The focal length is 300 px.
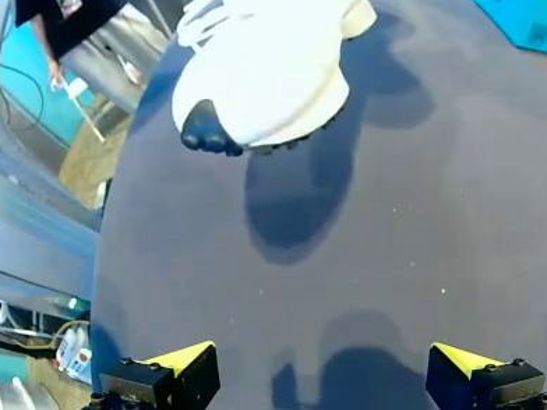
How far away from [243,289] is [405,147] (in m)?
0.215

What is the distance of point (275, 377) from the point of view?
219 millimetres

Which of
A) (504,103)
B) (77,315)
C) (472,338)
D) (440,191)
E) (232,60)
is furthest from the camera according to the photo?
(77,315)

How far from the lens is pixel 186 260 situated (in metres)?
0.294

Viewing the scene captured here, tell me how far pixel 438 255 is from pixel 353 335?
102 millimetres

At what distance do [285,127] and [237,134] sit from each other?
24 mm

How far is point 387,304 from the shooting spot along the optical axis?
219 mm

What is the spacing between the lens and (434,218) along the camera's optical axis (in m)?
0.238

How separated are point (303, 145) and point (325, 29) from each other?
0.174 m

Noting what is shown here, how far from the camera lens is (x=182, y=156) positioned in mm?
362

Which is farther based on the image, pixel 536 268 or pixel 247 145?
pixel 536 268

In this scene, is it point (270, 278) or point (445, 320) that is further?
point (270, 278)

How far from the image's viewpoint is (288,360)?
0.731ft

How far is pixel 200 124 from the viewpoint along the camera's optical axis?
139mm

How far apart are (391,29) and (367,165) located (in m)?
0.272

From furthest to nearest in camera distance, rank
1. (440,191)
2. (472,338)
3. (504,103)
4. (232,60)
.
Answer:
(504,103) → (440,191) → (472,338) → (232,60)

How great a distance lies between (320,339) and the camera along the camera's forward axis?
22.3 cm

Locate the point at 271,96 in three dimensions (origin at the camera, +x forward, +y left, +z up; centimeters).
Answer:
(13.5, 0.2, 5.2)

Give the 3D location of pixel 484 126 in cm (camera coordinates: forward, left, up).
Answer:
(26.3, -23.4, 10.0)

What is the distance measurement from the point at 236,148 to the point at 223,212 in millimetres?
167

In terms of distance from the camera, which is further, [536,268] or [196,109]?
[536,268]

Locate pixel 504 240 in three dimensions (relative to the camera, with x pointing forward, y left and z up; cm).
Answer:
(20.7, -21.0, -2.7)

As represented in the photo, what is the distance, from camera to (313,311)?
0.771ft
